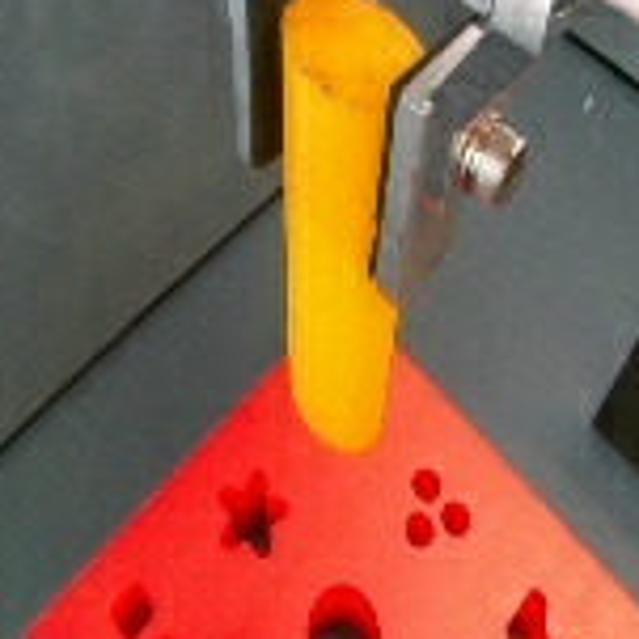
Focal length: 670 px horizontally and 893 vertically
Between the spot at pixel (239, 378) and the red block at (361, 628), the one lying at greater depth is the spot at pixel (239, 378).
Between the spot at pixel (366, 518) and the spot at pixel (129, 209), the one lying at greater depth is the spot at pixel (129, 209).
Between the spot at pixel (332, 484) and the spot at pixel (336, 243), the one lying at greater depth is the spot at pixel (332, 484).
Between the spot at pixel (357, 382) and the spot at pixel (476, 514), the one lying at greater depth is the spot at pixel (476, 514).
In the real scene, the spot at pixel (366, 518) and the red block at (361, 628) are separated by 46 mm, point to point.
